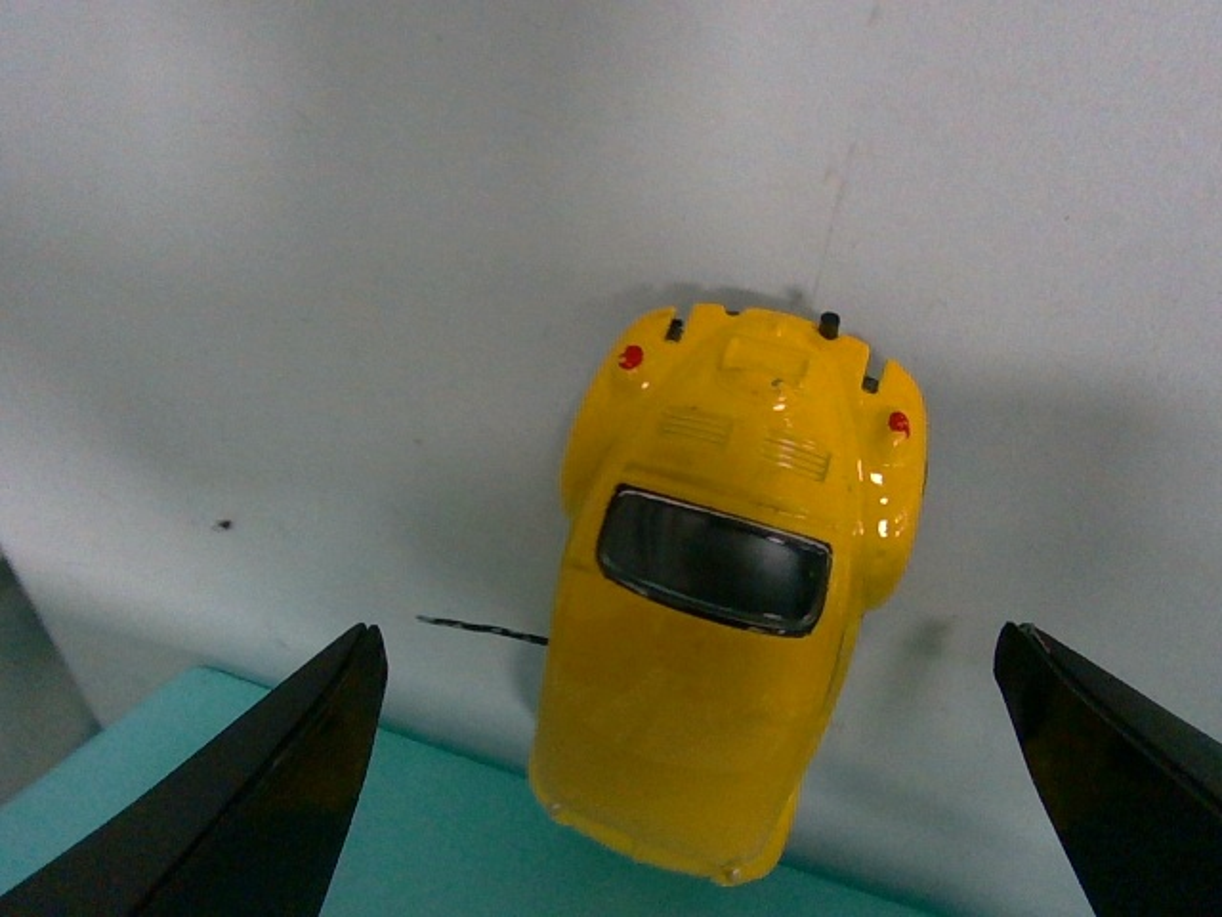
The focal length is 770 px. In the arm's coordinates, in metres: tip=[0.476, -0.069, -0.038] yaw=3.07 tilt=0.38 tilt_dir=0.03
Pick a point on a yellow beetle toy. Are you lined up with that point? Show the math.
Yellow beetle toy: at (724, 633)
Going straight down, the gripper lands at: (677, 629)
Offset right in the picture ≈ 0.008 m
Offset up in the picture ≈ 0.011 m
Picture right, in the arm's axes = (cos(yaw), sin(yaw)) = (cos(3.07), sin(3.07)) = (-0.997, 0.072)
Picture up, in the arm's axes = (-sin(yaw), cos(yaw)) = (-0.072, -0.997)
Move = offset right × picture right + offset up × picture up = 0.008 × (-0.997, 0.072) + 0.011 × (-0.072, -0.997) = (-0.009, -0.010) m
Target = tip + move = (0.476, -0.069) + (-0.009, -0.010) = (0.467, -0.079) m
Length of the move = √((-0.009)² + (-0.010)²) = 0.013 m
Lined up (within 0.02 m)? 0.013 < 0.02, so yes
